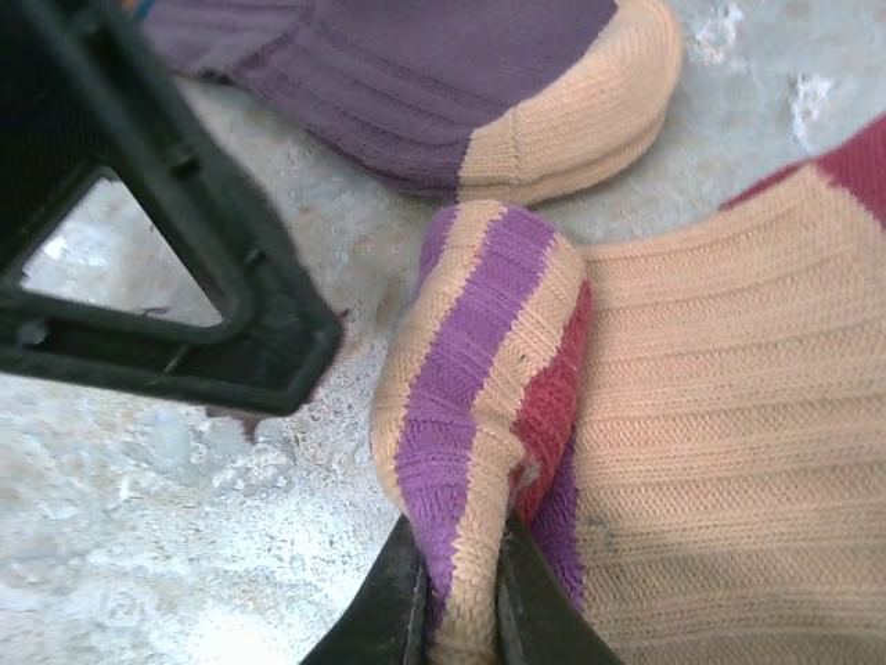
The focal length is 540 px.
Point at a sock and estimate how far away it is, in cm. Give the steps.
Location: (478, 387)
Opposite edges: (375, 402), (558, 463)
Span in pixels = √((558 − 375)² + (463 − 402)²) = 193 px
Physical span ≈ 3.3 cm
Depth = focal length × physical span ÷ span in pixels = 540 × 3.3 ÷ 193 = 9.2 cm
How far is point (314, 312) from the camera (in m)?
0.073
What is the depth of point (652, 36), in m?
0.127
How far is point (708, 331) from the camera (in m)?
0.106
